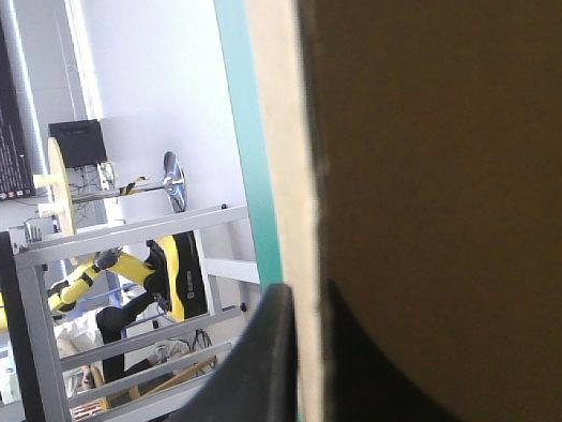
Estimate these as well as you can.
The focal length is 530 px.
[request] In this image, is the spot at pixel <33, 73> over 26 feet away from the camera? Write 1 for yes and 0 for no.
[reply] 0
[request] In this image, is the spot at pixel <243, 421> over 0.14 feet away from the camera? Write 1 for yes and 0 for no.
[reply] 1
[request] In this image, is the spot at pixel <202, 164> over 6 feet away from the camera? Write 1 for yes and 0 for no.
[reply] 1
